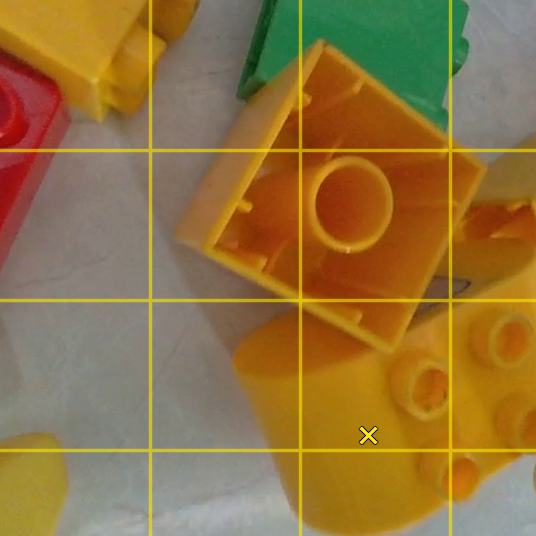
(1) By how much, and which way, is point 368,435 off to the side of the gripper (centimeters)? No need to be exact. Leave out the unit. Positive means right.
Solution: 1
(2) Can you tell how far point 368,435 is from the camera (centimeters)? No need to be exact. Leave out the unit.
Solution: 8
